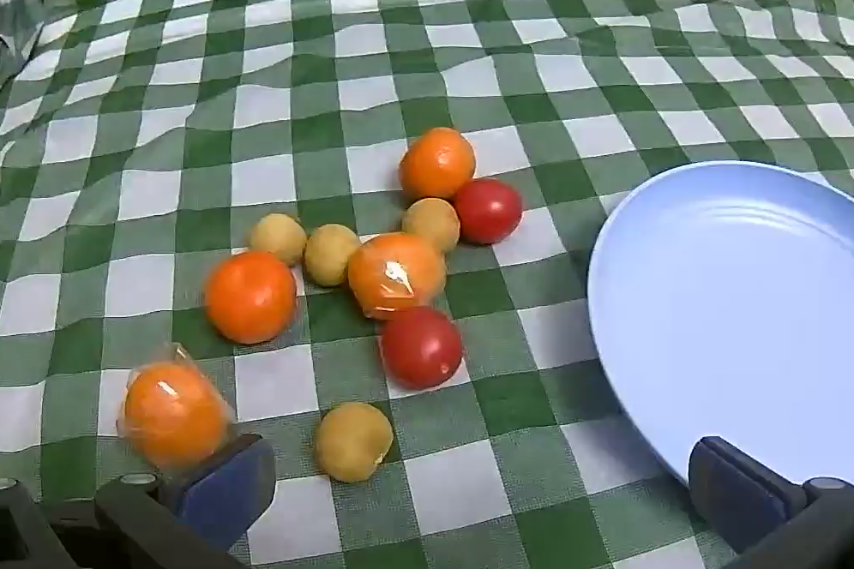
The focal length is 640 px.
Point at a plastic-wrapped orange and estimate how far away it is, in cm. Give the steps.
Position in the image: (396, 270)
Edge pixels: (351, 288), (441, 254)
Apparent size = √((441 - 351)² + (288 - 254)²) = 96 px
Physical size ≈ 4.0 cm
Depth = focal length · physical size / apparent size = 640 · 4.0 / 96 = 26.7 cm
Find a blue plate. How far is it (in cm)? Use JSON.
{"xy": [758, 308], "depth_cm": 28.3}
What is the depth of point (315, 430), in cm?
23.6
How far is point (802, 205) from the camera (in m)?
0.31
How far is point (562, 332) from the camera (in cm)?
27.4
